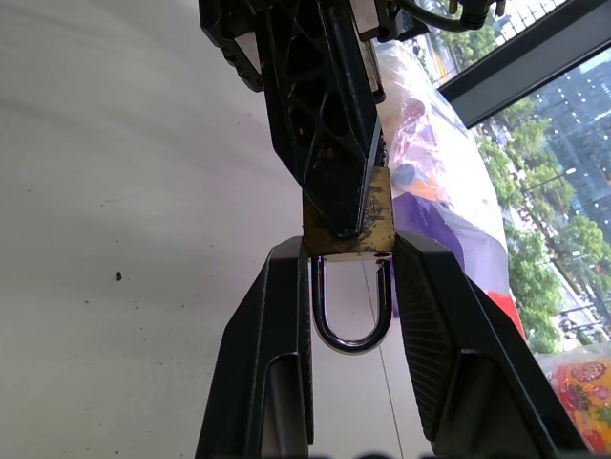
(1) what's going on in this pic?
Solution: A black gripper has a brass padlock between its jaws over a pale surface, with plastic-wrapped items and a window off to the right.
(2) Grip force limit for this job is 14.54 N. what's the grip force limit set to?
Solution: 14.54 N
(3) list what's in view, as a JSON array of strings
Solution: ["black gripper jaws", "padlock", "pale flat surface", "plastic packaging", "window", "trees outside"]
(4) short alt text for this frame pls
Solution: Gripper holding a brass padlock
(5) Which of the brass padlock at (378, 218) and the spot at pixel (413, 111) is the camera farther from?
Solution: The spot at pixel (413, 111)
